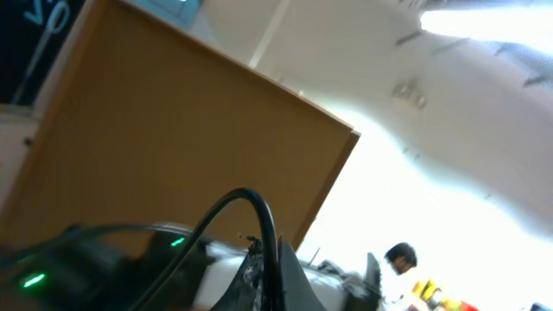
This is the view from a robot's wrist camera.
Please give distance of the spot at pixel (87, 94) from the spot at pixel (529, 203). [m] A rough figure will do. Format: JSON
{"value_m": 3.5}
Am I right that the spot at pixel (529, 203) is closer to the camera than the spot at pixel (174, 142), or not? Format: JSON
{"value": false}
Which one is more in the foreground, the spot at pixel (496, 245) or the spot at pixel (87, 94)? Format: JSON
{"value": "spot at pixel (87, 94)"}
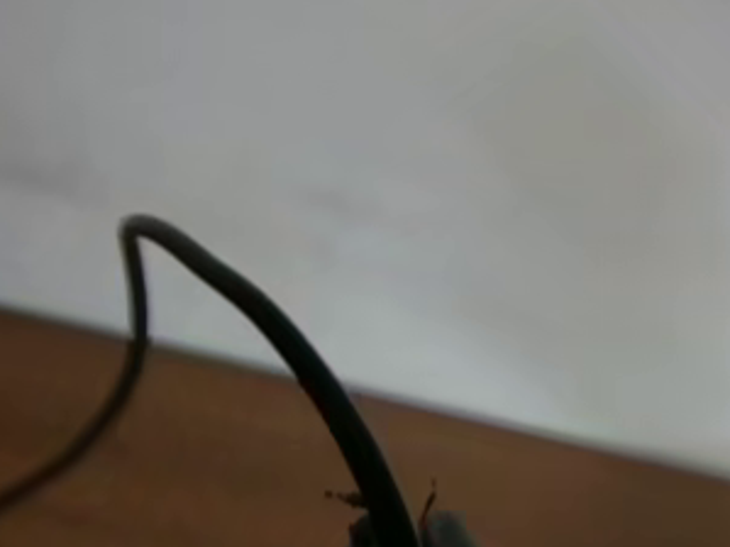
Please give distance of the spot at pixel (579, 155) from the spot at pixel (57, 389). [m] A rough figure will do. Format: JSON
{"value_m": 0.3}
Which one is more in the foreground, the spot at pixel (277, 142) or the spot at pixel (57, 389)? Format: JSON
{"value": "spot at pixel (277, 142)"}
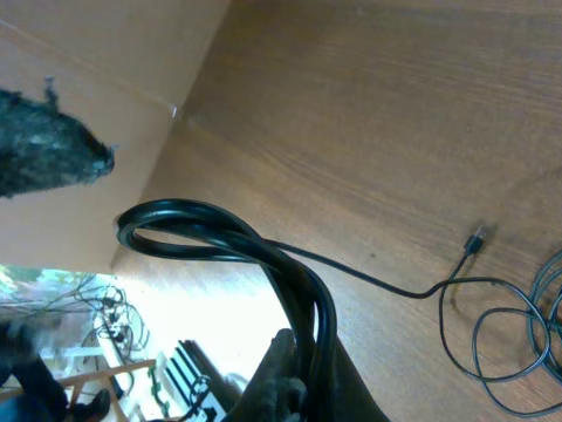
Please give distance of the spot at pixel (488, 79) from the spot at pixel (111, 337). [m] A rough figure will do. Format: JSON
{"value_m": 2.5}
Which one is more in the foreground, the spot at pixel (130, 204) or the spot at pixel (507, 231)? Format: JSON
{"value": "spot at pixel (507, 231)"}
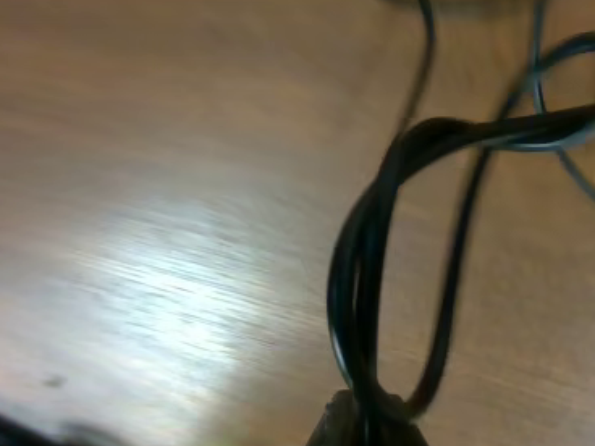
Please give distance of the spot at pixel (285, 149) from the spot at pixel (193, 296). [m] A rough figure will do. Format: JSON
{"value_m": 0.1}
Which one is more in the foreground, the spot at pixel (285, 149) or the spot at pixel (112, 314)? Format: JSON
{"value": "spot at pixel (285, 149)"}
